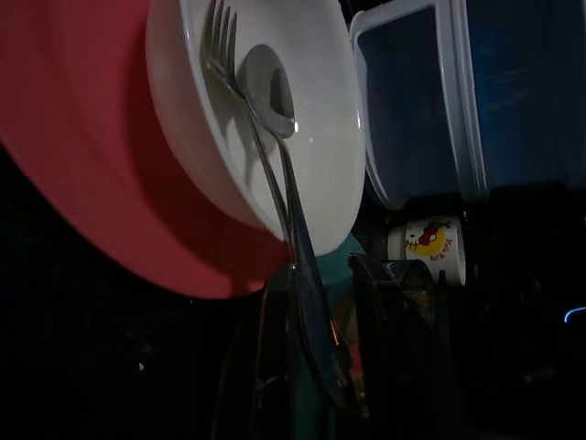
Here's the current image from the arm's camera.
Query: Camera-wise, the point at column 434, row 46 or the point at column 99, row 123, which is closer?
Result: The point at column 99, row 123
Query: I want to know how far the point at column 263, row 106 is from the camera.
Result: 17.5 cm
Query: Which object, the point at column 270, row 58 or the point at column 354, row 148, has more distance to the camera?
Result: The point at column 354, row 148
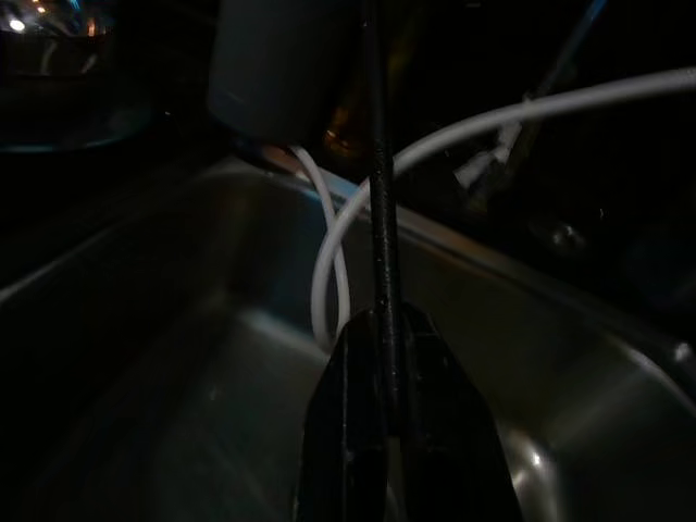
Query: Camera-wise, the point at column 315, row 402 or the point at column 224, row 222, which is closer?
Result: The point at column 315, row 402
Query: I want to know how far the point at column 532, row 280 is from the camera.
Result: 45.3 cm
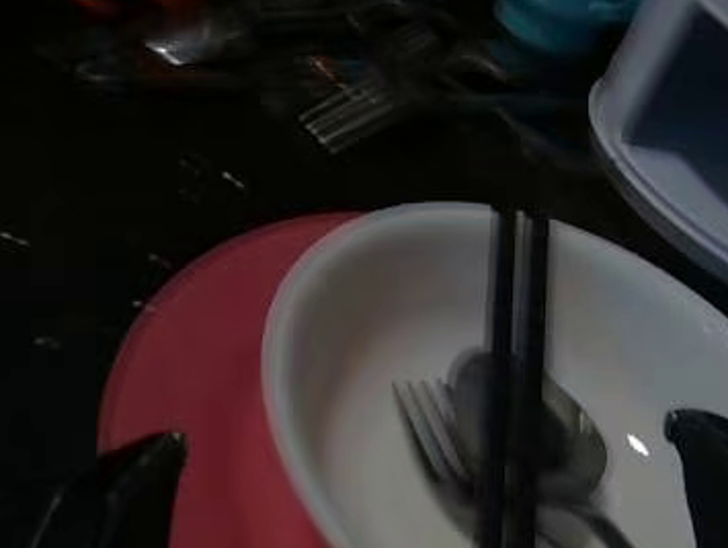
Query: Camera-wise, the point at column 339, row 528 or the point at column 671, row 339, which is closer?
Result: The point at column 339, row 528
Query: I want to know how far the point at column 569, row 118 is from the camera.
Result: 47.0 cm
